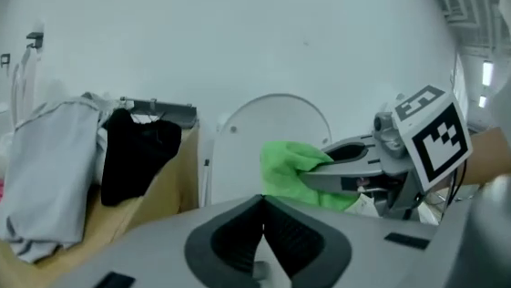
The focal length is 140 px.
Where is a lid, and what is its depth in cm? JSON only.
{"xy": [260, 131], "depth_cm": 34.5}
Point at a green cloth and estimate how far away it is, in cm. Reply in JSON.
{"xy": [285, 167], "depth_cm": 16.7}
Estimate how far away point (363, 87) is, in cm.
61.2
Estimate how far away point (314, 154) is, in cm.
16.2
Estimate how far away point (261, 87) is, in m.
0.537
